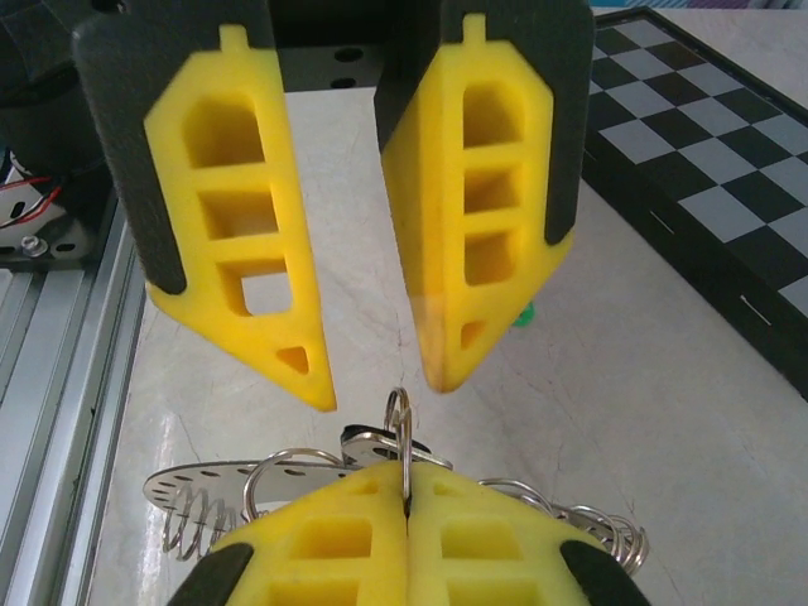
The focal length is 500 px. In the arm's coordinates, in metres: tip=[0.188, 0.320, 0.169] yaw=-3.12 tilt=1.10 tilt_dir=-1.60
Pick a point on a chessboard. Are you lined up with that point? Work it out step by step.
Chessboard: at (697, 154)
Where the gripper would land if it went straight down: (367, 594)
Offset right in the picture: about 0.223 m
Offset up in the picture: about 0.268 m
Picture right, in the arm's axes = (cos(yaw), sin(yaw)) = (cos(-3.12), sin(-3.12)) = (-1.000, -0.022)
Picture up, in the arm's axes = (-sin(yaw), cos(yaw)) = (0.022, -1.000)
Move = offset right * picture right + offset up * picture up = 0.223 * (-1.000, -0.022) + 0.268 * (0.022, -1.000) = (-0.217, -0.273) m
New position = tip + move = (0.188, 0.320) + (-0.217, -0.273) = (-0.029, 0.047) m
Length of the move = sqrt((-0.217)^2 + (-0.273)^2) = 0.349 m
Lined up (within 0.02 m)? 0.349 >= 0.02, so no
